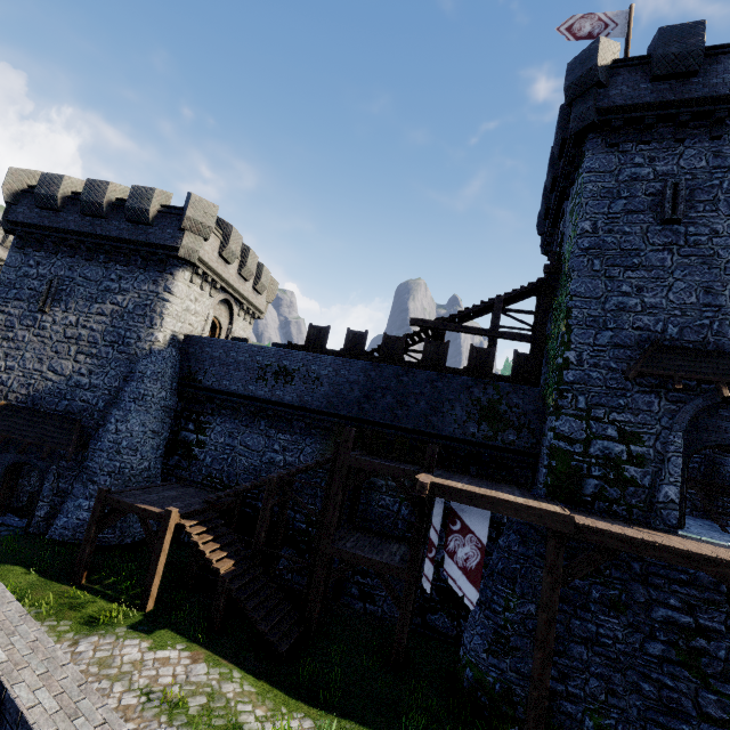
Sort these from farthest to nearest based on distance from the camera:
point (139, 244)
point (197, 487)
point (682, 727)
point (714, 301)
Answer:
point (139, 244)
point (197, 487)
point (714, 301)
point (682, 727)

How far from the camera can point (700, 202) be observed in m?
12.3

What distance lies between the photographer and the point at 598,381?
12250mm

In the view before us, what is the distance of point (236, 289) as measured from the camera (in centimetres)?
2312

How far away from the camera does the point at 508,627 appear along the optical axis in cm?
1052

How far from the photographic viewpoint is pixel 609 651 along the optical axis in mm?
10062

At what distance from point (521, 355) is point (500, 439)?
395cm

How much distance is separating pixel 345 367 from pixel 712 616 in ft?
46.3

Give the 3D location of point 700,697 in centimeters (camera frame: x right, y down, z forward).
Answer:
(850, 841, 923)

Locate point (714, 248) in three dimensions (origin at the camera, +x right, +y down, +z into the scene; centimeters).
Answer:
(1144, -383, 1195)

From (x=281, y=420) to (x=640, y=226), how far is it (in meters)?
16.4

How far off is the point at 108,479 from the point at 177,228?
12186 mm

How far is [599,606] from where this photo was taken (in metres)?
10.5

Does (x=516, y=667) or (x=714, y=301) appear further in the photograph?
(x=714, y=301)

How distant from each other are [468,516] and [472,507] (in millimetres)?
284

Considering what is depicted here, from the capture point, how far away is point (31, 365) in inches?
713

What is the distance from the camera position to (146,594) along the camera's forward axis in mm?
11766

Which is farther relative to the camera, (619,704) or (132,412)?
(132,412)

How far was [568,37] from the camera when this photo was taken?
16.2 metres

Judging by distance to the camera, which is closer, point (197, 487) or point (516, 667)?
point (516, 667)

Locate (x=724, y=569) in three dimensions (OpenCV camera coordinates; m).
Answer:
(8.05, 4.58, 8.16)

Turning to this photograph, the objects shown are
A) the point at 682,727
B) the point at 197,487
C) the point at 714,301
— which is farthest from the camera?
the point at 197,487

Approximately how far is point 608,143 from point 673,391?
9.47 meters
